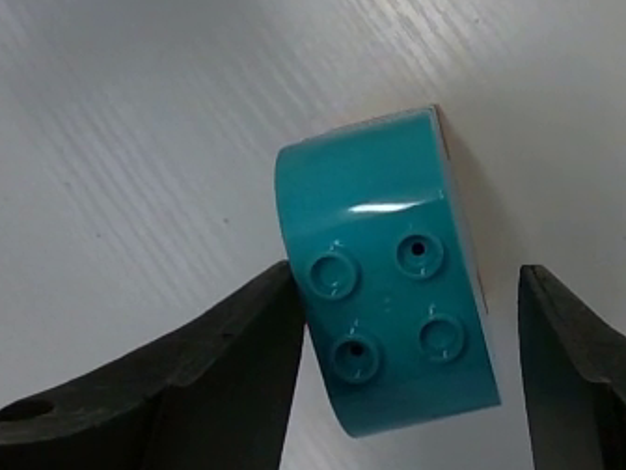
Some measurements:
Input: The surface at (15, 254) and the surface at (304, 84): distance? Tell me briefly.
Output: It's about 11.0cm.
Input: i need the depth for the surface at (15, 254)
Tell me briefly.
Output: The depth is 25.6cm.
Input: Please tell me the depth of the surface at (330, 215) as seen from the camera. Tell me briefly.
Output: 13.4cm or so.
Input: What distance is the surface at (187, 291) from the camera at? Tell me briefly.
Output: Maybe 24.7cm.
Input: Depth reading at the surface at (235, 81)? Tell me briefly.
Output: It's roughly 23.0cm from the lens.
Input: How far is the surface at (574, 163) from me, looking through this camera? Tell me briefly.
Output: Its depth is about 21.4cm.
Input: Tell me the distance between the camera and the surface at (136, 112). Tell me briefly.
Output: The depth is 23.8cm.
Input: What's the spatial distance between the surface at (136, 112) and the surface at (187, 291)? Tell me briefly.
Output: 5.9cm or so.
